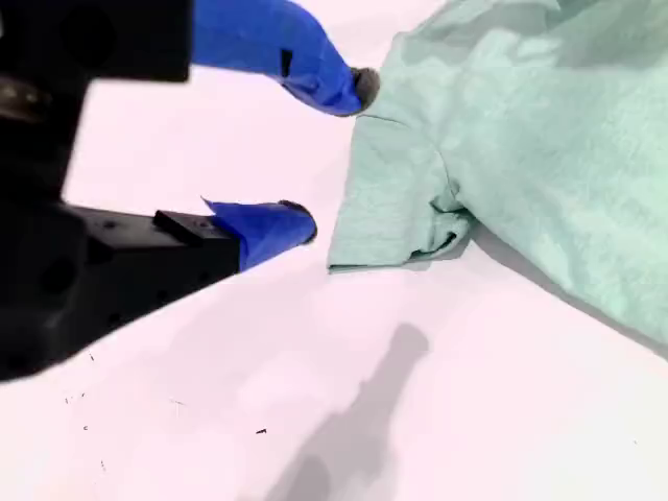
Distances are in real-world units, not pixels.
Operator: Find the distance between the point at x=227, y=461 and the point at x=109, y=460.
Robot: Around 8.8 cm.
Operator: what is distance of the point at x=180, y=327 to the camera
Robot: Around 26.3 cm.
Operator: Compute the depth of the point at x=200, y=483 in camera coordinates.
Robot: Around 19.7 cm.
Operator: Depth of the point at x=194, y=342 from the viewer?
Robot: Around 24.8 cm.
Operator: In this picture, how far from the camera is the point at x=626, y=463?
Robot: Around 12.0 cm.
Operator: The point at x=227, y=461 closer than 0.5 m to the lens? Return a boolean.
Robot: True
